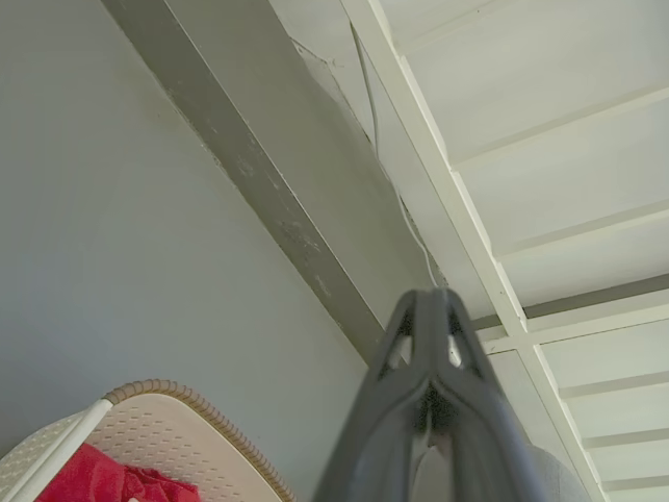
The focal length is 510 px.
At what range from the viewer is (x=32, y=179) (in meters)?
0.519

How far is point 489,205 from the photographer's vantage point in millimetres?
1077

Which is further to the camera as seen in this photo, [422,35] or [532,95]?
[532,95]

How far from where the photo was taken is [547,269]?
1104 millimetres

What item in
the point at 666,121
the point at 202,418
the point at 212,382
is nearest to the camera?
the point at 202,418

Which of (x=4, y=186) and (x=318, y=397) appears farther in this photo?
(x=318, y=397)

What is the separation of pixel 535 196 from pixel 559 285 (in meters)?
0.239

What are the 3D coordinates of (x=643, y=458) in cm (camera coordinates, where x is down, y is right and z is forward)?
(49.3, 72.9, 108.0)

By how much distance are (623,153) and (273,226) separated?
0.684m

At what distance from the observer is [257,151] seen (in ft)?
2.330

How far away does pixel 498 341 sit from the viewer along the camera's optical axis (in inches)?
37.72

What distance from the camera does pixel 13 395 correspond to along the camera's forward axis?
44.7cm

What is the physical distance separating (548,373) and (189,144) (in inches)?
30.83

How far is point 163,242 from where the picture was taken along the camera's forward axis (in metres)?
0.624

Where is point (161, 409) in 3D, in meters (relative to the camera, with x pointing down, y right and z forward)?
(0.128, -0.138, 0.422)

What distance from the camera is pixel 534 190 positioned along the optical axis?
102.7cm

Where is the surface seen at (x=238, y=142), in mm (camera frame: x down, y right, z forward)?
(-145, -125, 708)

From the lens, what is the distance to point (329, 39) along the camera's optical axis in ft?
2.948

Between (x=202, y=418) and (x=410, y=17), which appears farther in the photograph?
(x=410, y=17)

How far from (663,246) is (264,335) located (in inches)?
33.57

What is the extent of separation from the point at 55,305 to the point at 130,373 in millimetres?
98

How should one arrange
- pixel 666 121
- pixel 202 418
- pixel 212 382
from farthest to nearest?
1. pixel 666 121
2. pixel 212 382
3. pixel 202 418

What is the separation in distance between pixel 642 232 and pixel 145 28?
3.127 feet
